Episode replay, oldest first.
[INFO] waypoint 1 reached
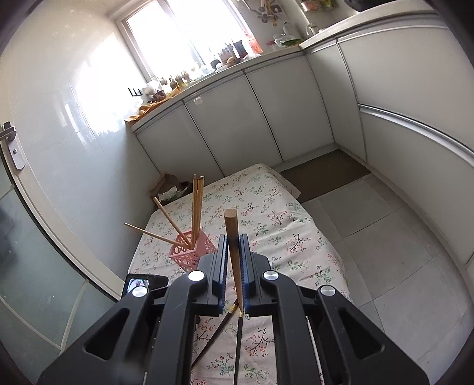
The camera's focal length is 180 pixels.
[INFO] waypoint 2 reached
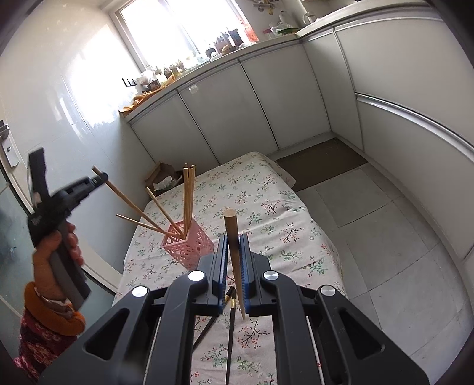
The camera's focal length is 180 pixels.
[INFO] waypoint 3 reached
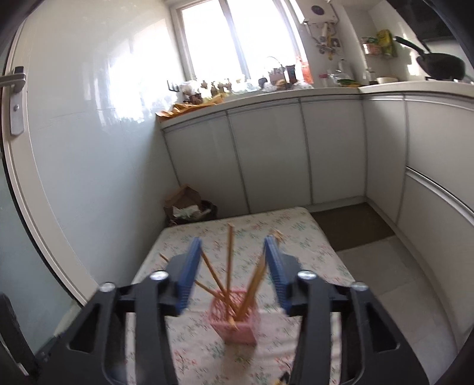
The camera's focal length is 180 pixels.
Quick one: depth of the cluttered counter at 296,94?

Around 31.7 inches.

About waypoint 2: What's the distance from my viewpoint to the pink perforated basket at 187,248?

Around 13.8 inches.

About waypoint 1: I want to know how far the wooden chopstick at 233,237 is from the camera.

Around 4.7 inches.

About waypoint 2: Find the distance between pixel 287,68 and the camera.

Around 32.7 inches.

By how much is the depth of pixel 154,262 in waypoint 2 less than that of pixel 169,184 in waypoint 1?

22.3 inches.

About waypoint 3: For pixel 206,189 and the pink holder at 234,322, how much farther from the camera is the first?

Around 33.4 inches.

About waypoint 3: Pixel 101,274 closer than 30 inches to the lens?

Yes.

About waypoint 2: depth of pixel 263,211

Around 17.8 inches.

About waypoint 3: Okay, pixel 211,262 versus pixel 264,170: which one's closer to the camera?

Pixel 211,262.

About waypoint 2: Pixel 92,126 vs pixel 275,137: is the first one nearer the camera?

Yes.

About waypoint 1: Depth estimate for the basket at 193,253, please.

Around 13.4 inches.

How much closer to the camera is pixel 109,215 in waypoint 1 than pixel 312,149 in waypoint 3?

10.0 inches.

